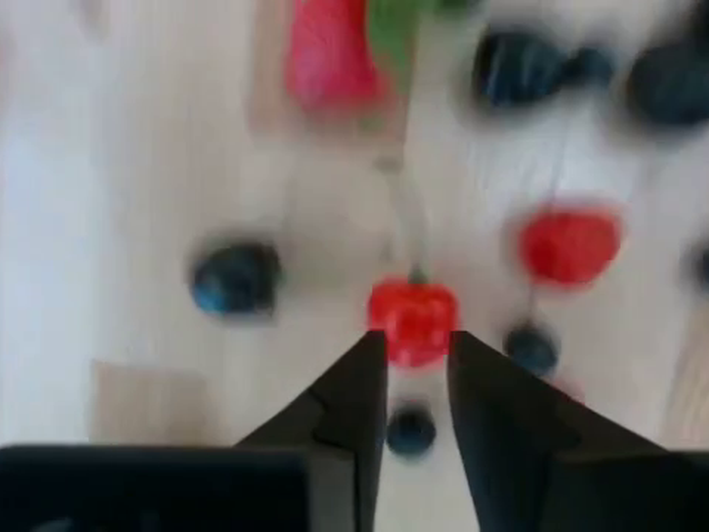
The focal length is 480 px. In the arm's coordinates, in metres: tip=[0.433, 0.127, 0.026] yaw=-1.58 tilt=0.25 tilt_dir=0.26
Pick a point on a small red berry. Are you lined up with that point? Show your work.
Small red berry: pixel (411, 315)
Spot straight below the gripper: (418, 336)
Offset right in the picture ≈ -0.002 m
Offset up in the picture ≈ 0.005 m
Picture right, in the arm's axes = (cos(yaw), sin(yaw)) = (cos(-1.58), sin(-1.58)) = (-0.009, -1.000)
Picture up, in the arm's axes = (-sin(yaw), cos(yaw)) = (1.000, -0.009)
Move = offset right × picture right + offset up × picture up = -0.002 × (-0.009, -1.000) + 0.005 × (1.000, -0.009) = (0.005, 0.002) m
New position = tip + move = (0.433, 0.127) + (0.005, 0.002) = (0.438, 0.129) m
Length of the move = √(0.005² + 0.002²) = 0.005 m
Lined up (within 0.02 m)? 0.005 < 0.02, so yes
